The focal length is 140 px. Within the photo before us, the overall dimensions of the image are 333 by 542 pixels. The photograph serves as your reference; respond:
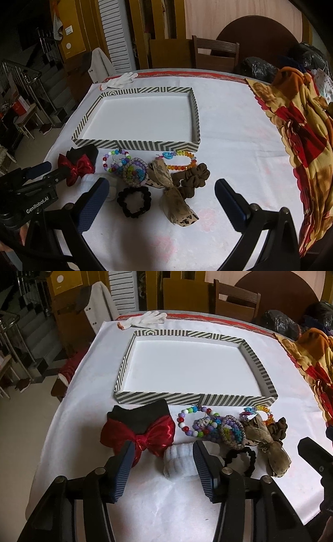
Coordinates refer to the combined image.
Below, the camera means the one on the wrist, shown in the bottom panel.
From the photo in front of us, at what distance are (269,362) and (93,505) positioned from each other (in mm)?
522

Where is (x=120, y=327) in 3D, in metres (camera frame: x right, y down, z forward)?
(-0.162, -0.277, 0.429)

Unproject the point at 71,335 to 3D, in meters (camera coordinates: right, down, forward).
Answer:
(-0.710, -0.531, 0.793)

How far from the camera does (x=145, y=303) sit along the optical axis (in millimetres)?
941

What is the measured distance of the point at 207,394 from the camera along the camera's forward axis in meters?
0.227

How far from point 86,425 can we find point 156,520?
0.651 feet

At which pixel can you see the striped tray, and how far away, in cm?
(196, 399), 24.2 cm

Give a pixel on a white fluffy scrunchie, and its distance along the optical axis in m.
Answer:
[179,461], 0.168 m

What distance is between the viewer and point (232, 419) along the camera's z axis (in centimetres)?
22.8

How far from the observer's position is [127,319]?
45.9 cm

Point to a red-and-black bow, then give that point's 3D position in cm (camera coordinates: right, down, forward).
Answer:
(142, 437), at (-3.4, 4.4, 19.6)

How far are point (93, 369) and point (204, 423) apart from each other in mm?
288

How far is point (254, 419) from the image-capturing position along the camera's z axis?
21.0 centimetres

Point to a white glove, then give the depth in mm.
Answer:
[145,319], 454 mm

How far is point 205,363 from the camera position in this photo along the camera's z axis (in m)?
0.326

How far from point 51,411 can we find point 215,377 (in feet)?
4.923

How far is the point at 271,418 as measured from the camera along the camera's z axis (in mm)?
243

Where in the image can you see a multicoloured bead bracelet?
(188, 419)

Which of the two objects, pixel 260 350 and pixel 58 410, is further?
pixel 260 350

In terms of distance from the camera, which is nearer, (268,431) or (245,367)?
(268,431)

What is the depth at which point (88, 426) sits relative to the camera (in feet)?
0.758

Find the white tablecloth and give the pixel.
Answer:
(164,502)

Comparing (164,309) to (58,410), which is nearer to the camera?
(58,410)
